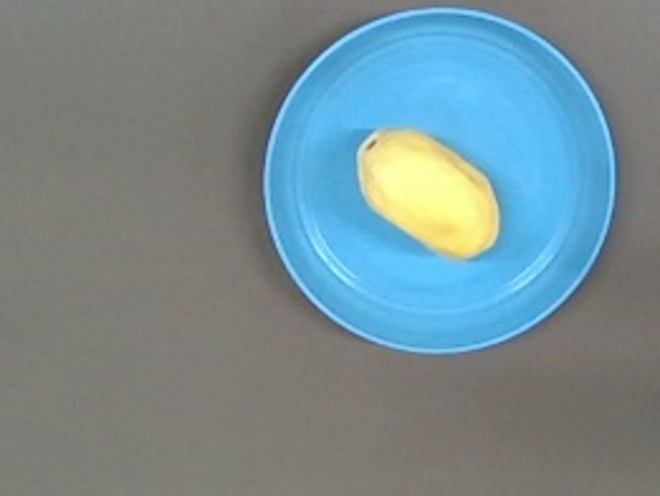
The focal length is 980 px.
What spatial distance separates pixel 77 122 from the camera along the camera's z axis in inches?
22.69

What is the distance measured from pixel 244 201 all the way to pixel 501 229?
5.96 inches

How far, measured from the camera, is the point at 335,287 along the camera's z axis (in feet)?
1.898

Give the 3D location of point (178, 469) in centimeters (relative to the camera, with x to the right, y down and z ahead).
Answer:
(-9.2, 13.7, 62.6)

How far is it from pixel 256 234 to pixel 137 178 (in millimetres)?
75

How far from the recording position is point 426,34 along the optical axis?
0.543 metres

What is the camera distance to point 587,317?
1.926 feet

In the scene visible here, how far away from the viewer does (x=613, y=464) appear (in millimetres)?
610

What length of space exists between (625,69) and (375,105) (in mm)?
147

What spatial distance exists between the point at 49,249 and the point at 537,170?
28.9 centimetres

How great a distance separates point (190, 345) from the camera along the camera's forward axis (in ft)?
1.986

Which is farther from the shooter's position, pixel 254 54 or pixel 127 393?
pixel 127 393

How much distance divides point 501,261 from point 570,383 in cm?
9.4

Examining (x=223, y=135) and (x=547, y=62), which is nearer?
(x=547, y=62)

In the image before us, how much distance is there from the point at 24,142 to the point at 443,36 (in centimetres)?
24.7

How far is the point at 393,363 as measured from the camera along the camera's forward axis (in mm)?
601

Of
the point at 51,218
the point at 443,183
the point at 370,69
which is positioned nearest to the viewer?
the point at 443,183

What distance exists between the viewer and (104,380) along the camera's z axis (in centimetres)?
61.4

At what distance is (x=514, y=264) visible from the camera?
568 millimetres

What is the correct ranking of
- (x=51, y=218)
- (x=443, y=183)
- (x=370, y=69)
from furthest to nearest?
(x=51, y=218)
(x=370, y=69)
(x=443, y=183)

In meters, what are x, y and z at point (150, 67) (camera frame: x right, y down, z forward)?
(-0.100, -0.103, 0.566)

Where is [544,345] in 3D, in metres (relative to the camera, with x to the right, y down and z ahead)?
(0.132, 0.060, 0.593)
